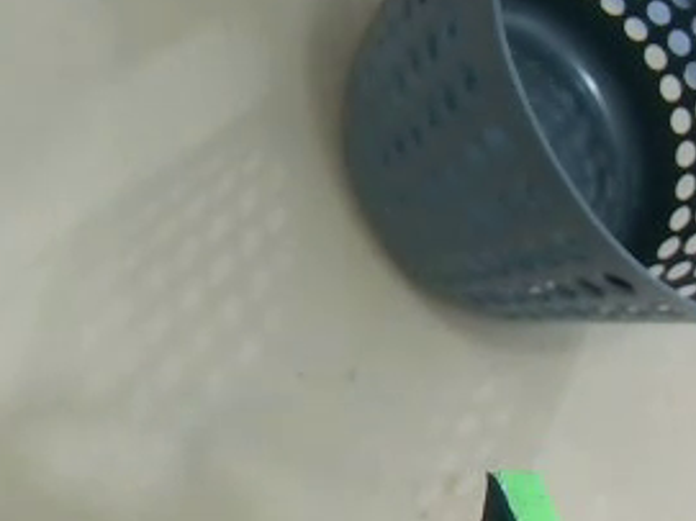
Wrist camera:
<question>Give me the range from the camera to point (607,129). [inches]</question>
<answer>Around 20.9 inches.</answer>
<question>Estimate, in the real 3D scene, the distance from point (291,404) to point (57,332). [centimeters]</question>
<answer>About 11.9 centimeters apart.</answer>
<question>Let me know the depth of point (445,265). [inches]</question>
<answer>17.3 inches or so.</answer>
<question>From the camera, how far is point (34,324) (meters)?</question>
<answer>I'd estimate 0.414 meters.</answer>
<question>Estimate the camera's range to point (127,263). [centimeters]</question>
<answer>About 43.5 centimeters.</answer>
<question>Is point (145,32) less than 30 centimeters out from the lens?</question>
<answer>no</answer>
